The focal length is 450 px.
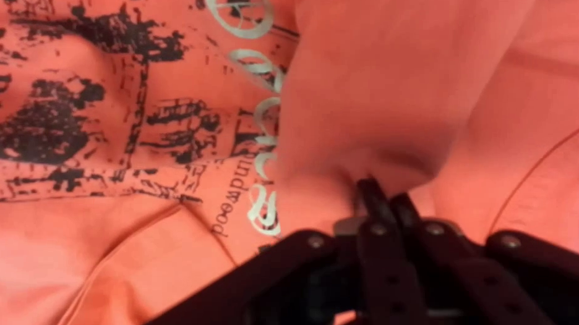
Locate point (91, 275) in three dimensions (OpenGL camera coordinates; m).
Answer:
(-0.100, -0.058, -0.232)

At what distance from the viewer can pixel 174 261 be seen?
0.750ft

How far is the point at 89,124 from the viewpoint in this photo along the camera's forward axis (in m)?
0.189

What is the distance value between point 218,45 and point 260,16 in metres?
0.021

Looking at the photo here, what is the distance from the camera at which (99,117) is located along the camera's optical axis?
190mm

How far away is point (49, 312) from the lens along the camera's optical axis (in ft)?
0.807

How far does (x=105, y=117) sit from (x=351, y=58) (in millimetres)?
105

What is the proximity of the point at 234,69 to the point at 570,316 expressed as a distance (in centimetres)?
14.5

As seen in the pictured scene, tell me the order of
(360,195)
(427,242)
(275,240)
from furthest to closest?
(275,240)
(360,195)
(427,242)

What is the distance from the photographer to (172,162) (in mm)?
203

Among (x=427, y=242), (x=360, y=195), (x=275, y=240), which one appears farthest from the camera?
(x=275, y=240)

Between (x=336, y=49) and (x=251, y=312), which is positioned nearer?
(x=251, y=312)

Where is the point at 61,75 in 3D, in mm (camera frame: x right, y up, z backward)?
(-94, 36, -188)

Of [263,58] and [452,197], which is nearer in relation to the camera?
[263,58]

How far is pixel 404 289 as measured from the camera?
95 mm

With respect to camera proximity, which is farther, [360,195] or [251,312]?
[360,195]

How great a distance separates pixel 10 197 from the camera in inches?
7.75

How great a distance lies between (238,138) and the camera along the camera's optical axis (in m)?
0.200

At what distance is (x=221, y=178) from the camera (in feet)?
0.687

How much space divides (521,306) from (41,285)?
0.742 feet

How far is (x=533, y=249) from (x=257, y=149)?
0.119 meters

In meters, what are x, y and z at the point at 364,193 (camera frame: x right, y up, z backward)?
(0.026, -0.010, -0.154)

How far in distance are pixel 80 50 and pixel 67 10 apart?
0.057 feet
